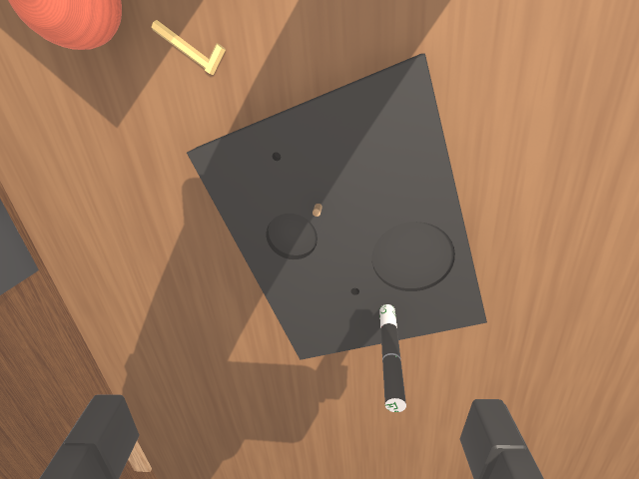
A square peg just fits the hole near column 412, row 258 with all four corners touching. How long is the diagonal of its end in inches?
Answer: 1.8 inches
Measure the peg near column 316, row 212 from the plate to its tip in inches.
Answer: 0.3 inches
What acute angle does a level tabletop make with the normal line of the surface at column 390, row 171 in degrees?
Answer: 90 degrees
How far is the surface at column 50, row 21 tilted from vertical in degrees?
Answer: 54 degrees
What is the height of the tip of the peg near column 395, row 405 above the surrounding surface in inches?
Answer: 2.7 inches
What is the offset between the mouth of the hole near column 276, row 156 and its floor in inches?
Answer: 0.2 inches
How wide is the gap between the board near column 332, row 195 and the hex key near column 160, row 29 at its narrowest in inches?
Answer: 1.1 inches
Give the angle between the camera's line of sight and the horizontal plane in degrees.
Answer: 62 degrees
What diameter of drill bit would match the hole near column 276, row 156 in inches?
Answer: 0.2 inches
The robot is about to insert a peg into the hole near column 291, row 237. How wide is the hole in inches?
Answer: 1.2 inches
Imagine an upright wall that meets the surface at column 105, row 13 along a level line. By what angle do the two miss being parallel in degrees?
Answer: 11 degrees
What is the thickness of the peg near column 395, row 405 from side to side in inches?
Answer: 0.4 inches
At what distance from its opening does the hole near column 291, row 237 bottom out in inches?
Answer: 0.2 inches
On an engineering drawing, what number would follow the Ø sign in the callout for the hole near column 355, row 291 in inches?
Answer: 0.2 inches
